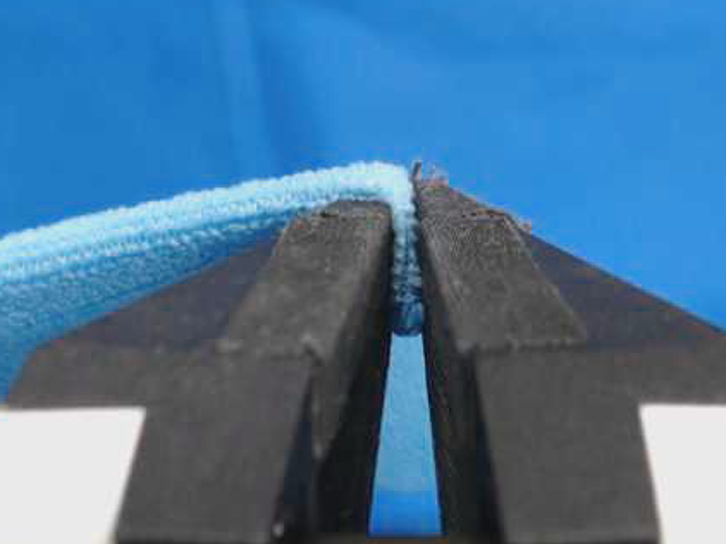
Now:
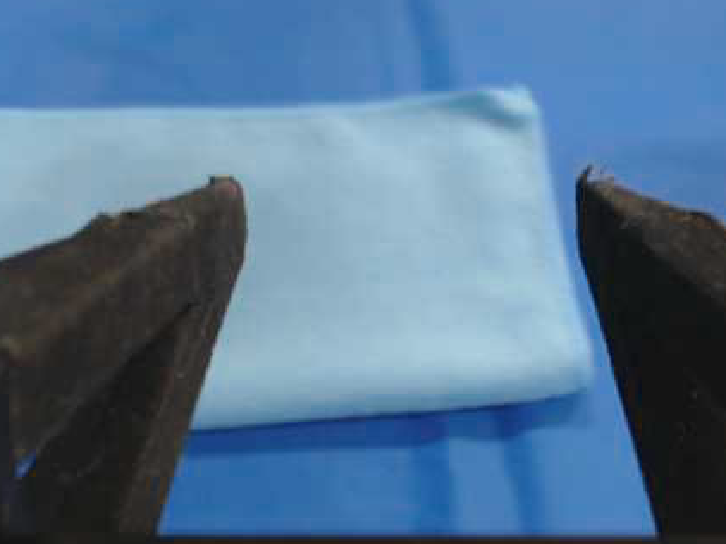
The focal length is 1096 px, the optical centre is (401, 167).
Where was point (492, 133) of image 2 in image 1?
hidden
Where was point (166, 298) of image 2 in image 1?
on the gripper
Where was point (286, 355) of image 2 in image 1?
out of view
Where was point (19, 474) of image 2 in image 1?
on the gripper
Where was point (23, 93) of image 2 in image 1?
out of view
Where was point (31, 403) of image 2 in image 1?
on the gripper
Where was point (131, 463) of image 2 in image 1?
on the gripper
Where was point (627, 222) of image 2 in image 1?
on the gripper
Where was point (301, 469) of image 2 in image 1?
out of view
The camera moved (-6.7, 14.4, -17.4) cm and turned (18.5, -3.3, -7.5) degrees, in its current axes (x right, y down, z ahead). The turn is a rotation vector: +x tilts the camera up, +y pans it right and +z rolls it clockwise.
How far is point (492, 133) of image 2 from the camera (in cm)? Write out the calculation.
In image 1: hidden, so can't triangulate
Depth ≈ 45.1 cm
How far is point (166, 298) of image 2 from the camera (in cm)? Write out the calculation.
In image 1: it moves with the camera, so can't triangulate
Depth ≈ 12.9 cm
